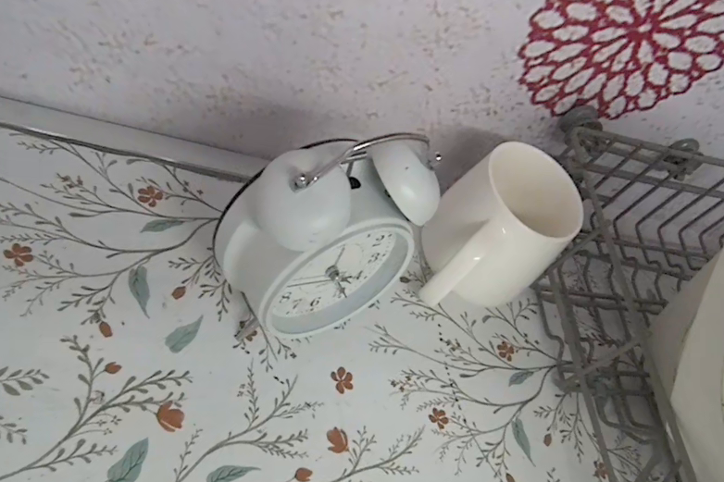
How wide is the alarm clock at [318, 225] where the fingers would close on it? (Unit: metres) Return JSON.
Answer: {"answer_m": 0.120}
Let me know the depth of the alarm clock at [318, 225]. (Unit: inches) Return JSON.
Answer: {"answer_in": 11.4}
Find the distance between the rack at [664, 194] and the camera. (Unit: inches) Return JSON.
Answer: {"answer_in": 21.6}
